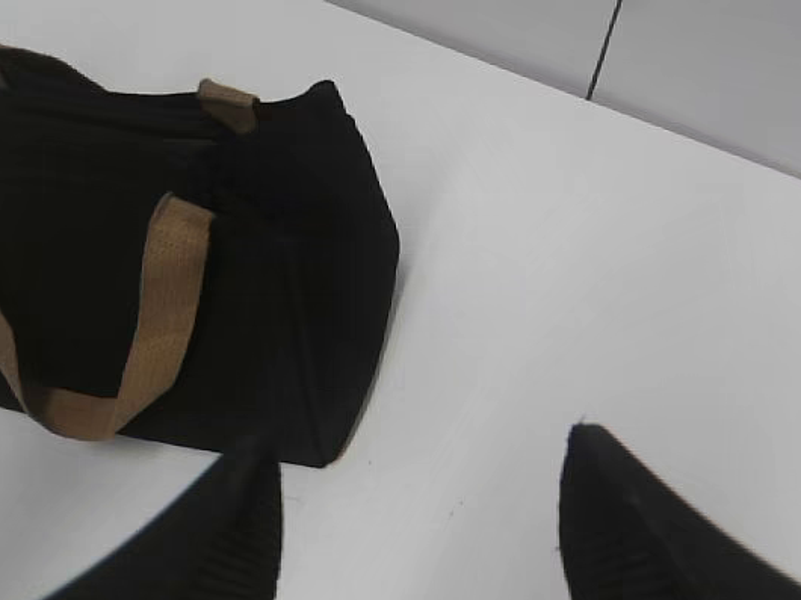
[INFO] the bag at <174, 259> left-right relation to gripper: left
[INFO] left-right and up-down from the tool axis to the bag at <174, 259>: left 0.101 m, then down 0.027 m
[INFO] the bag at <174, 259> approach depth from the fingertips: 0.201 m
